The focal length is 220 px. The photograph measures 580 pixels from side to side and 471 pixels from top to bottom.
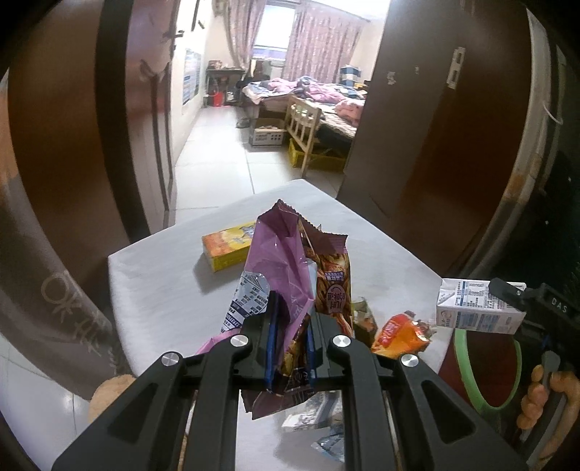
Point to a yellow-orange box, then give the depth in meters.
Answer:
[228,250], 0.337 meters

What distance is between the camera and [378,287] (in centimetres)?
37.5

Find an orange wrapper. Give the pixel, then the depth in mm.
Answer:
(399, 333), 224 mm

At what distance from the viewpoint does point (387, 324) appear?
23.9cm

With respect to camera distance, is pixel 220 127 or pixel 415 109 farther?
pixel 220 127

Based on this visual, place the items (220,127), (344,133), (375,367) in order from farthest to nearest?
(220,127) > (344,133) > (375,367)

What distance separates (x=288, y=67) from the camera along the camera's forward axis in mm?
3236

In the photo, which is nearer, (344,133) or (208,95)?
(344,133)

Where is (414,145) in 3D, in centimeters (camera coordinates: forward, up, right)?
(63.8, 34.9, 43.9)

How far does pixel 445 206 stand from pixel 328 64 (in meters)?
4.457

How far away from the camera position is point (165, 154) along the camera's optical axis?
846 mm

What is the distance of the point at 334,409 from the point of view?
0.564ft

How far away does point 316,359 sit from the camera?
7.2 centimetres

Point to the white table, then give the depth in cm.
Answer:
(156,283), 30.1 cm

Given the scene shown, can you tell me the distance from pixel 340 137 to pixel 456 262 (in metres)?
1.172

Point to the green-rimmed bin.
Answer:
(468, 366)

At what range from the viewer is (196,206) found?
3.787 ft

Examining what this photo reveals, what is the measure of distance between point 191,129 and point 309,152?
157.8 cm

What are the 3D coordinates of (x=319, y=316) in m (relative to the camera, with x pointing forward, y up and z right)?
(0.095, -0.032, 0.013)

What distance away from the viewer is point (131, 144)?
13.65 inches

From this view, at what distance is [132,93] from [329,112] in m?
1.923
